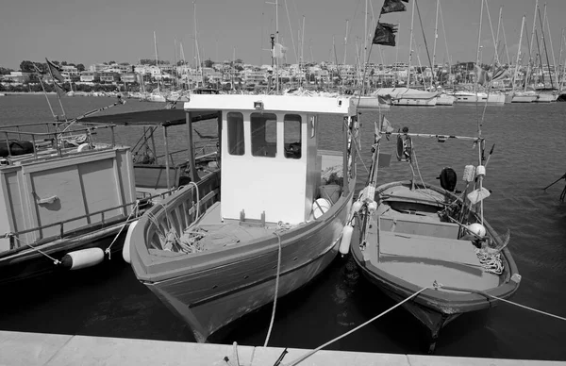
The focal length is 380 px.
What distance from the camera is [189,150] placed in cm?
835

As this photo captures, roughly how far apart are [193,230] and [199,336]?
6.82 feet

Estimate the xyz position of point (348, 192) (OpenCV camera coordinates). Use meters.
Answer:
(1.48, 0.22, 8.66)

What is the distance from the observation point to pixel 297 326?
716 cm

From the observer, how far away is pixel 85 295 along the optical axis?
825cm

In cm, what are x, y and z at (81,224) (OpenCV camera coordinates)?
(-462, 96, 877)

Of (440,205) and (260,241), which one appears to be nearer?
(260,241)

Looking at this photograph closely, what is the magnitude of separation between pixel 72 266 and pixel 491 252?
26.7 ft

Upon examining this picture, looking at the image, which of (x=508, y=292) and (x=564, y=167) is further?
(x=564, y=167)

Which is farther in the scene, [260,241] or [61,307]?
[61,307]

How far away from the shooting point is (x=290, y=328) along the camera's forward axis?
7082 millimetres

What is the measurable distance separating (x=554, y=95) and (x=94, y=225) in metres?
84.0

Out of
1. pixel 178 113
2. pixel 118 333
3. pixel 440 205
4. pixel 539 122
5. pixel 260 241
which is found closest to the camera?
pixel 260 241

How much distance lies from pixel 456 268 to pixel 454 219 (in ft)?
9.25

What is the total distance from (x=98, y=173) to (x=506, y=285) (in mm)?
8670

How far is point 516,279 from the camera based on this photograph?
628 centimetres

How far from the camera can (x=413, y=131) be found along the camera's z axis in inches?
1417

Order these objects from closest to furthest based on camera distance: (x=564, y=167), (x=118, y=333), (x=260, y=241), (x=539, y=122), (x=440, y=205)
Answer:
1. (x=260, y=241)
2. (x=118, y=333)
3. (x=440, y=205)
4. (x=564, y=167)
5. (x=539, y=122)

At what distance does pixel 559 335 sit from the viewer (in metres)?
7.09

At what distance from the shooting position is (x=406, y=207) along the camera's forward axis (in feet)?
35.8

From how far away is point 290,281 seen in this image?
6.79 metres

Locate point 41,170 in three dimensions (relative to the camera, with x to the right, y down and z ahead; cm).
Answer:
(-497, -26, 786)

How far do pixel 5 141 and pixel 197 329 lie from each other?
23.0 feet
